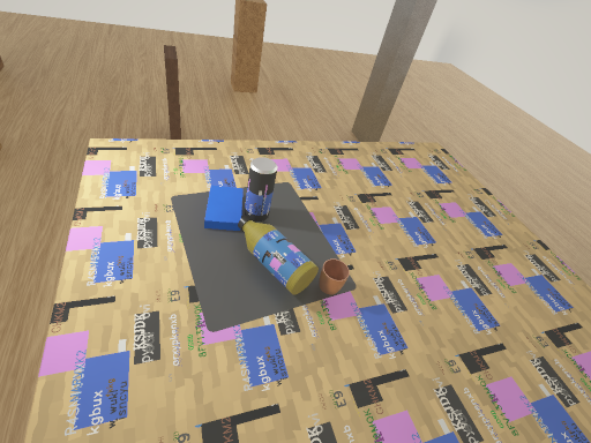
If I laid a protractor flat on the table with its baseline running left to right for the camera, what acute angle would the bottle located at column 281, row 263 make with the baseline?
46 degrees
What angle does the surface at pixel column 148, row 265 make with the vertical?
90 degrees
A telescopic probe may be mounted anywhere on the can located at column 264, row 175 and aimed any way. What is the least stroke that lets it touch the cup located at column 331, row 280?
17 cm
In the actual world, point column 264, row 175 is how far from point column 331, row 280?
23 cm
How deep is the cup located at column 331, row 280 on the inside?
4 cm
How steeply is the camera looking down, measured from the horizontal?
43 degrees
